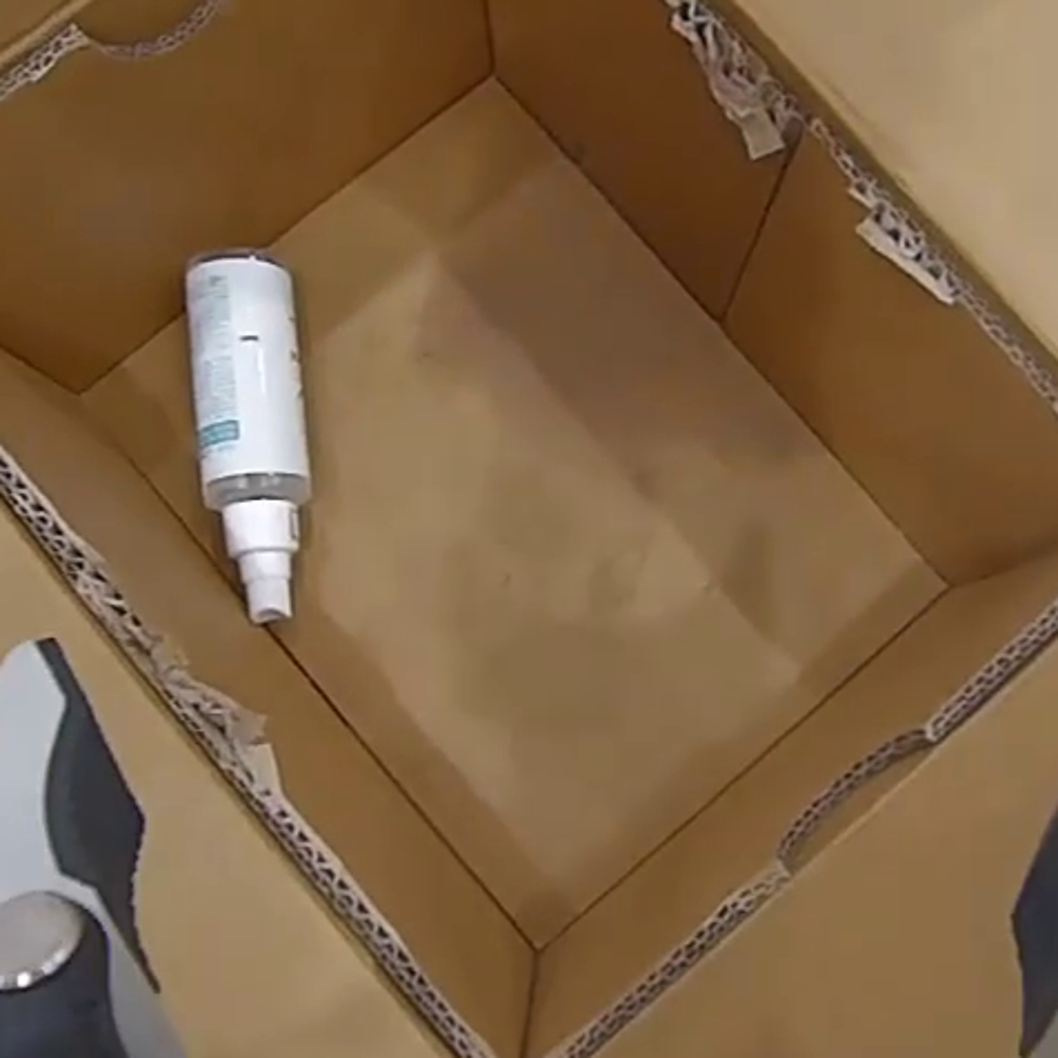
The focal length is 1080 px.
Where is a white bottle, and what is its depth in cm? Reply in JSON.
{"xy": [245, 332], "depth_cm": 39.8}
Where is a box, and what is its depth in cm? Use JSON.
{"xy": [799, 161], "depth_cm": 31.1}
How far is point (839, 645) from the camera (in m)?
0.423
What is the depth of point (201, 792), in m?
0.259
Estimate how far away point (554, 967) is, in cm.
36.5
